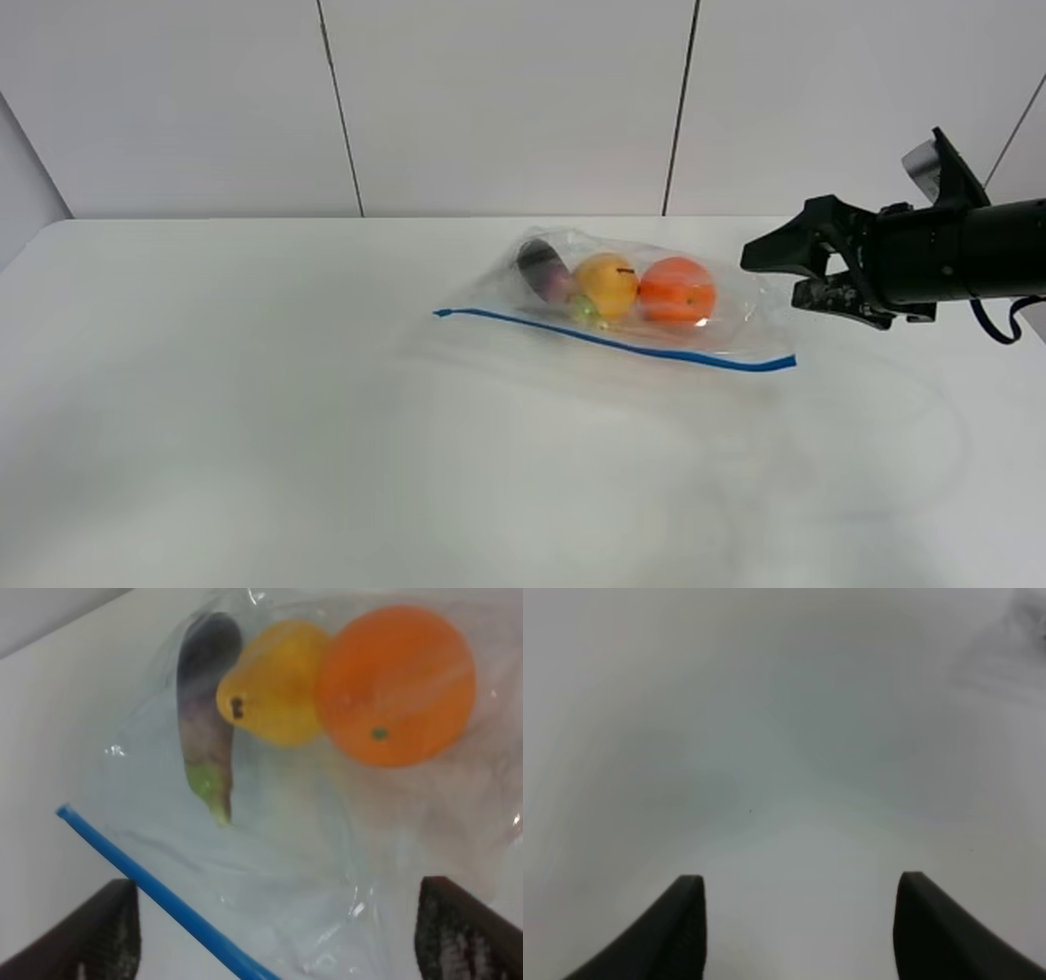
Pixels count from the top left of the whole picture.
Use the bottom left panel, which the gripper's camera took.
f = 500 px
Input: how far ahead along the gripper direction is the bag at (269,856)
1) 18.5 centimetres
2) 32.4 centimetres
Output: 1) 18.5 centimetres
